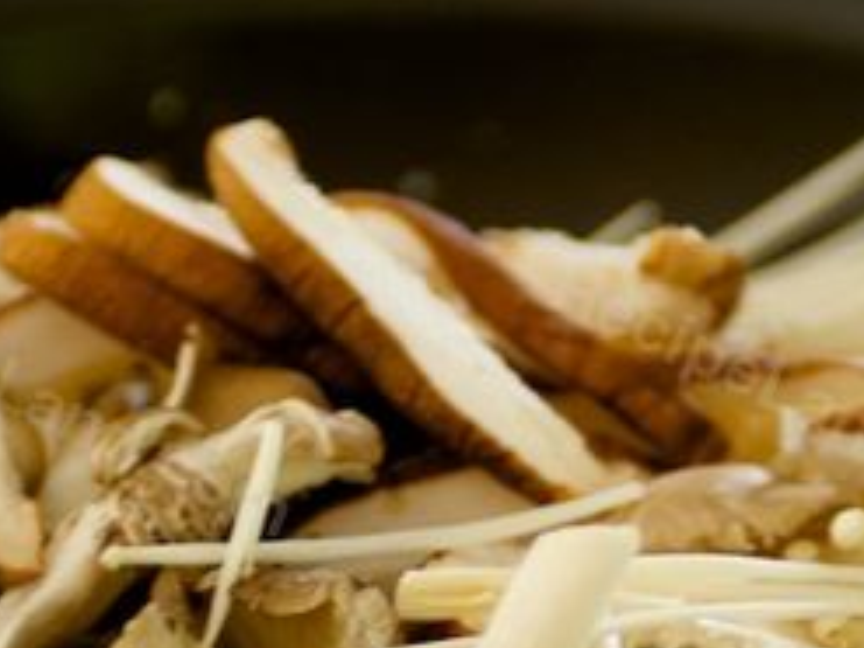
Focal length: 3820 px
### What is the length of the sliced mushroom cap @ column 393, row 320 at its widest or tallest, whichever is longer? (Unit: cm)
Probably 6.1 cm.

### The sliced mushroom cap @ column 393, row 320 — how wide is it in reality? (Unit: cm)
Best guess: 1.2 cm.

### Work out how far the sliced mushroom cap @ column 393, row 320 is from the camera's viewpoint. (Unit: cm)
The camera is 45.6 cm from the sliced mushroom cap @ column 393, row 320.

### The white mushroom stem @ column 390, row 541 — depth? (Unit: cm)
Estimated at 43.8 cm.

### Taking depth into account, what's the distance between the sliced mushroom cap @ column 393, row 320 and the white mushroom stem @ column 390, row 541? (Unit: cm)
Approximately 3.2 cm.

